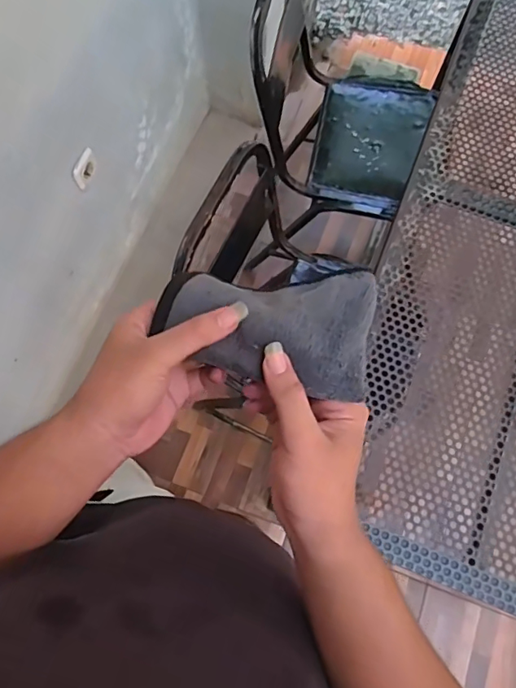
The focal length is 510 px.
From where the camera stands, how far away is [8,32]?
824mm

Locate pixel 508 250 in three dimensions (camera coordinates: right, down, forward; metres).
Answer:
(0.801, -0.301, 1.625)

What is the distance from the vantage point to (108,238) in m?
1.35

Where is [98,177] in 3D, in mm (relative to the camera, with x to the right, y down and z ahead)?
(-382, -397, 1212)

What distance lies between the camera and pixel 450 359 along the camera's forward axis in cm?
153.2

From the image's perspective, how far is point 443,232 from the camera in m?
1.59

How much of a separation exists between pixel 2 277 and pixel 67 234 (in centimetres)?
20.9

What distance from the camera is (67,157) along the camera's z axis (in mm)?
1088

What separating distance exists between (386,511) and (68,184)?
3.763ft

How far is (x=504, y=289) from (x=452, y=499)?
0.68 meters

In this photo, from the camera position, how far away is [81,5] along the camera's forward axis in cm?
96.1

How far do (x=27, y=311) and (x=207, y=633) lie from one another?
1.02 metres

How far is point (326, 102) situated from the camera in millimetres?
1250

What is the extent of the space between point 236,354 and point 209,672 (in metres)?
0.18

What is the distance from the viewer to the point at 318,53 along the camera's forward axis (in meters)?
1.87

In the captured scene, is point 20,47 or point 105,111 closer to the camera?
point 20,47

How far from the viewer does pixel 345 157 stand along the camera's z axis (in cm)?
120.1

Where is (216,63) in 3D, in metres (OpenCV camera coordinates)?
(-0.131, -0.876, 1.586)

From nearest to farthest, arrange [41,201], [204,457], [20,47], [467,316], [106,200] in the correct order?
[20,47]
[41,201]
[106,200]
[204,457]
[467,316]

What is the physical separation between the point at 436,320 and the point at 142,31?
1.12 metres

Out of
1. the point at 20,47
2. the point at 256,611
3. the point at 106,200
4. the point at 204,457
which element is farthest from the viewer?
the point at 204,457

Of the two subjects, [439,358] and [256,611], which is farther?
[439,358]
